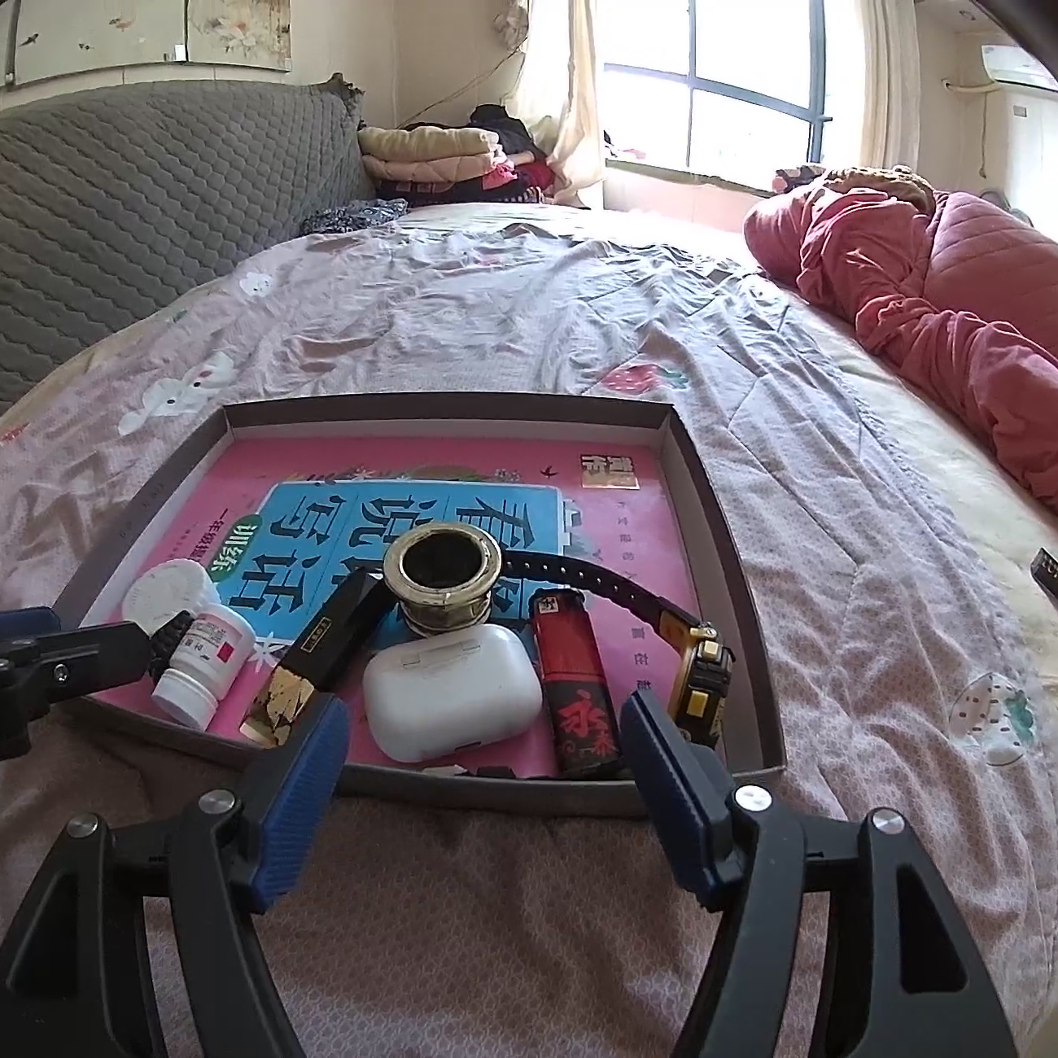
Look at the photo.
Say the pill bottle seen at (215, 648) is blown rightward. Does it drift toward the edge or the middle of the image?
Answer: the middle
If this photo were printed across a two-page spread, which page would the pill bottle seen at (215, 648) be on, left or right?
Answer: left
